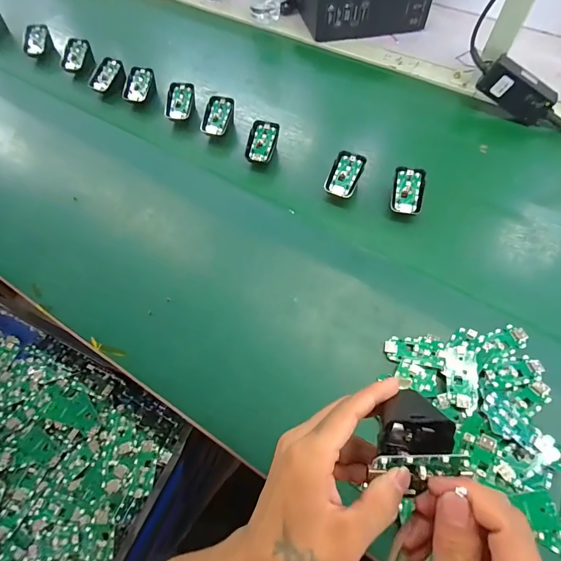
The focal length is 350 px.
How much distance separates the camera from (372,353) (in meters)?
0.406

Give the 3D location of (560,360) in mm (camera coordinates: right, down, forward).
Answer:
(480, 137, 601)

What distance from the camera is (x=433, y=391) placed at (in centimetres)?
38.1

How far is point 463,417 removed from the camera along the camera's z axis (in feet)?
1.202

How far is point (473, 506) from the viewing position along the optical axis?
0.188 m

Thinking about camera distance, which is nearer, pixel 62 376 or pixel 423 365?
pixel 423 365

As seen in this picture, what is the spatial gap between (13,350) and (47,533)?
0.279 meters

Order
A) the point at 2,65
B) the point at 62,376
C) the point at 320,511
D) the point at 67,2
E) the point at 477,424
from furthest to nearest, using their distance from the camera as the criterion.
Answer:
the point at 67,2, the point at 2,65, the point at 62,376, the point at 477,424, the point at 320,511

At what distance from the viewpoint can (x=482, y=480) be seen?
13.15 inches

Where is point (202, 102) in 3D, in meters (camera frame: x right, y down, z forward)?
(-0.140, -0.321, 0.633)

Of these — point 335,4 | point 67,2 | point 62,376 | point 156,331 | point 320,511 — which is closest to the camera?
point 320,511

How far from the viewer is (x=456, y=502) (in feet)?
0.635

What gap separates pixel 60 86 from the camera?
0.701 metres

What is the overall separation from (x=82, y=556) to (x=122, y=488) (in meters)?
0.083

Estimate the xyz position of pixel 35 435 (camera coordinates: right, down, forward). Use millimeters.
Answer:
(-345, 218, 495)

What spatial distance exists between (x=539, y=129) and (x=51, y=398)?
920 millimetres

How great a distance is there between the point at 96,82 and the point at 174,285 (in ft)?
1.512

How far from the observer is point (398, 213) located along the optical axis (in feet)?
1.655

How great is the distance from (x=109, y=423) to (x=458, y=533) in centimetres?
45.6

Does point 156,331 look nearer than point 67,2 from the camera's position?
Yes

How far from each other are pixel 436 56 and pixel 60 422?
0.916 m

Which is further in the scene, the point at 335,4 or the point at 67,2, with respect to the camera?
the point at 67,2

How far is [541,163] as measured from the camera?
2.152ft
